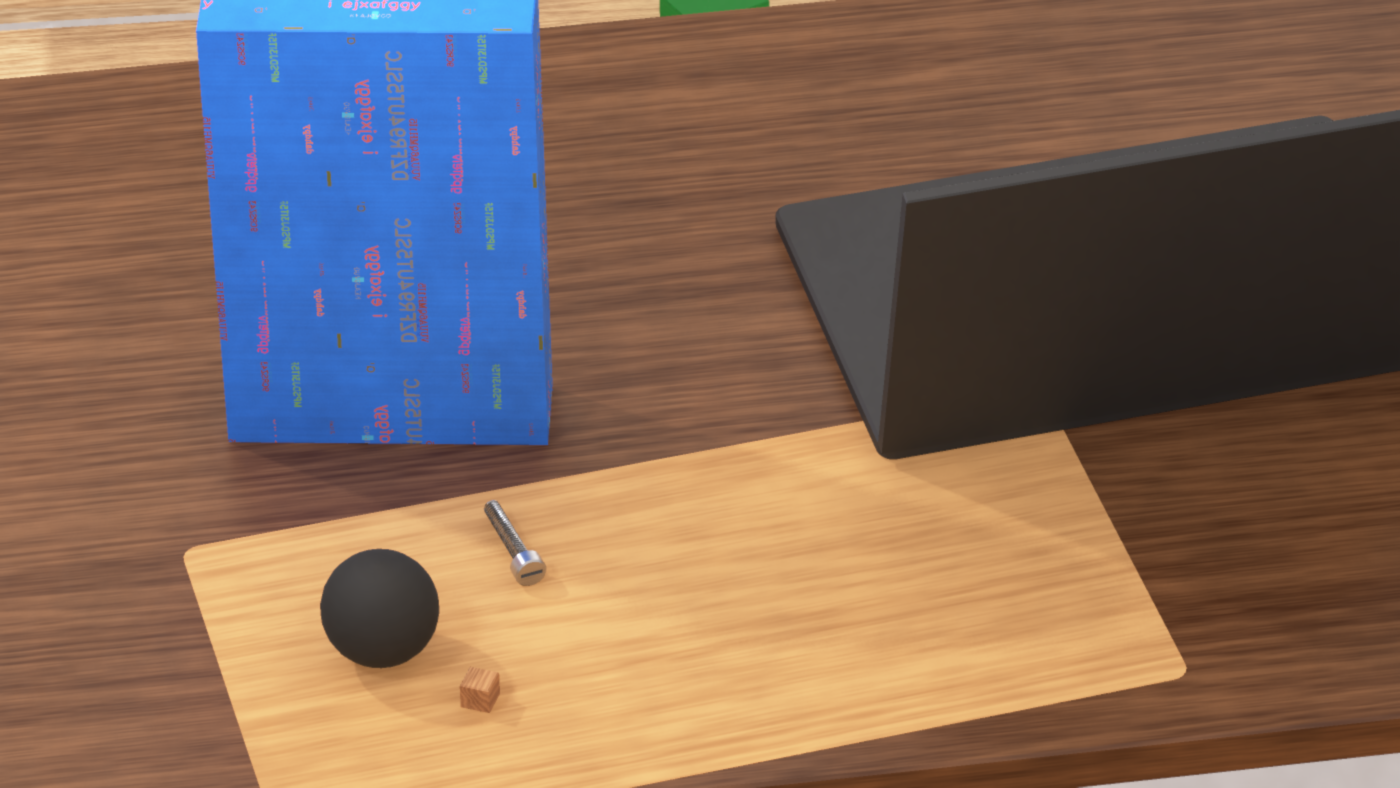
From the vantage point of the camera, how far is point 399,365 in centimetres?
361.3

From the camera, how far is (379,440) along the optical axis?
3649 millimetres

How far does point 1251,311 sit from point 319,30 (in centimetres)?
57.1

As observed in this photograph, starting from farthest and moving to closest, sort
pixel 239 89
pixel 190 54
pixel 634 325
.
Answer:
pixel 190 54 > pixel 634 325 > pixel 239 89

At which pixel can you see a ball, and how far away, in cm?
(379, 608), 345.0 cm

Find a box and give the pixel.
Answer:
(378, 219)

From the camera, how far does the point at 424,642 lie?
11.394 feet

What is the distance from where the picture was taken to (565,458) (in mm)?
3638

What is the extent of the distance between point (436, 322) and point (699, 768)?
1.099 feet

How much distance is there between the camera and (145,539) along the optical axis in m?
3.59

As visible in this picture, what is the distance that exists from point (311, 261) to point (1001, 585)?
1.430ft

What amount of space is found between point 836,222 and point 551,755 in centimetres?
49.7

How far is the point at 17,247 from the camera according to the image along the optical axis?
3805 millimetres

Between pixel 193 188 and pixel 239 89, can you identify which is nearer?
pixel 239 89

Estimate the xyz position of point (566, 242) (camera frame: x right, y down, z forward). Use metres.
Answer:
(-0.081, -0.092, 3.801)

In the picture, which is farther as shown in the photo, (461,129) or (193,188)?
(193,188)

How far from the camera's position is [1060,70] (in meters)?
3.93

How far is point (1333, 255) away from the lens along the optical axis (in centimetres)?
358.8

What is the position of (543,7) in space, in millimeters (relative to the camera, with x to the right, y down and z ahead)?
(-126, -312, 5027)
